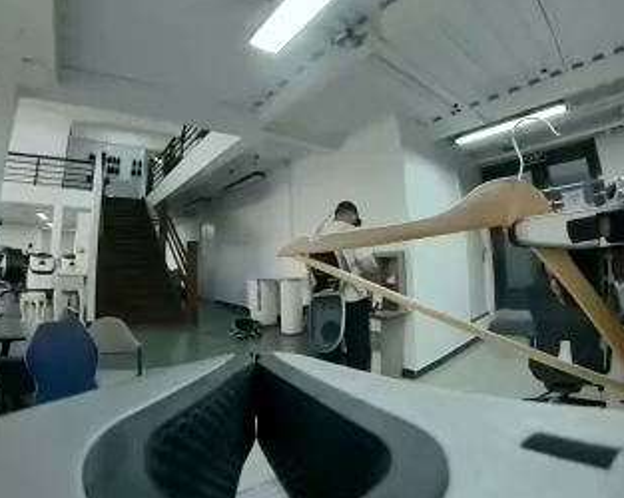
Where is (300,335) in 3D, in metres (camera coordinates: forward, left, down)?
(3.871, 0.134, 1.119)

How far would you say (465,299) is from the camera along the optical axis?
3907 mm

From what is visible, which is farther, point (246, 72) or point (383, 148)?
point (383, 148)

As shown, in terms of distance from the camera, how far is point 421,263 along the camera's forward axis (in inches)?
126.07

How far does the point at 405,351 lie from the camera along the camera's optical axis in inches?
122.64

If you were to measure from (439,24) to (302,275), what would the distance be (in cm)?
330.6

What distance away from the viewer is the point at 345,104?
2.993 metres

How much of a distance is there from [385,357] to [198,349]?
1.902 meters

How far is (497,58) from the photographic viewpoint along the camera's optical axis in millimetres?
2239

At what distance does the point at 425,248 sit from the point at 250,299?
2.478 m

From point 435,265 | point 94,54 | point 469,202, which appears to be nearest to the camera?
point 469,202

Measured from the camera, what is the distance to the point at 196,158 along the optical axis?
4.020 m

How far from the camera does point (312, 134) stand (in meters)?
3.482

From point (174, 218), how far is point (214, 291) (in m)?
1.775

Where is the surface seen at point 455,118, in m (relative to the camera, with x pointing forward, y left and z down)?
(3.375, -1.785, -1.513)

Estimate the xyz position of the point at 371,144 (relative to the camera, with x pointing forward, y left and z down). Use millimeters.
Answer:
(3383, -719, -1192)

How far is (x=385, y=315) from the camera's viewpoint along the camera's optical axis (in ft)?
9.603

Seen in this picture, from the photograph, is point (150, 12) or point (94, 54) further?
point (94, 54)

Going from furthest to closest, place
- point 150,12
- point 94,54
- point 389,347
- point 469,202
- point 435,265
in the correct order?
point 435,265
point 389,347
point 94,54
point 150,12
point 469,202

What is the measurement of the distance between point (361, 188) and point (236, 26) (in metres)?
2.263

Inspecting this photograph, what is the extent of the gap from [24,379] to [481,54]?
4153 millimetres

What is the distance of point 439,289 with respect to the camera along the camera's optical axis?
342.3cm

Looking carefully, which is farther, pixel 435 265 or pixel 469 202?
pixel 435 265
